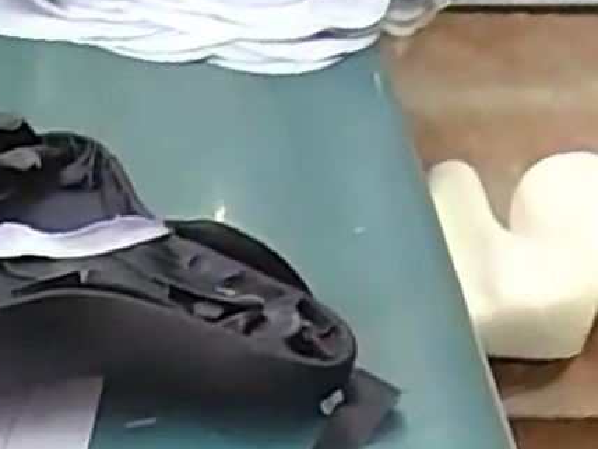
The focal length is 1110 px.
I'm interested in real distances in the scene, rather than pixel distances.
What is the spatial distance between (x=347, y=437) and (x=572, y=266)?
0.473 meters

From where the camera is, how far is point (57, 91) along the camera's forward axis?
2.856 ft

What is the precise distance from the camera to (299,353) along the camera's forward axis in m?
0.478

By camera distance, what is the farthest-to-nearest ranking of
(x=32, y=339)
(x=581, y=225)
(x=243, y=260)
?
(x=581, y=225) → (x=243, y=260) → (x=32, y=339)

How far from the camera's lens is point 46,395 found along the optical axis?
1.592 ft

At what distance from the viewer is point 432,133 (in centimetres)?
124.1

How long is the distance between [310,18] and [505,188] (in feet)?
1.098

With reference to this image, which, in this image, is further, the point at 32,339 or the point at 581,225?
the point at 581,225

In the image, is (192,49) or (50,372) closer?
(50,372)

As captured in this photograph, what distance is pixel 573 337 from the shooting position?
873 mm

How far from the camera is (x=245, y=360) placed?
1.570ft

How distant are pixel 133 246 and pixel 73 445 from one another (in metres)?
0.094

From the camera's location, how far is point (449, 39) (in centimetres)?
150.3

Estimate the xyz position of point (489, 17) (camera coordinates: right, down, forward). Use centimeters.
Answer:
(26.8, -29.2, 158.0)

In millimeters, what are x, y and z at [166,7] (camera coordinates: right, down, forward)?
(-107, -176, 891)

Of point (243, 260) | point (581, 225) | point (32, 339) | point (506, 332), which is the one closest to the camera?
point (32, 339)

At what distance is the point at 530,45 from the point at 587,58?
0.262 ft

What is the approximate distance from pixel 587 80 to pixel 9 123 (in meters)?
0.984

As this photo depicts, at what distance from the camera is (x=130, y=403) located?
49.3 centimetres

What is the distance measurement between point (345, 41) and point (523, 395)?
0.299 meters

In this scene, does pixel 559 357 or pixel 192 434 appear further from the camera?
pixel 559 357

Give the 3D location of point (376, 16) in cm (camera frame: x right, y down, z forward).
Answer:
(6.5, -17.4, 92.7)

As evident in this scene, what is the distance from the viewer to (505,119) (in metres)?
1.281
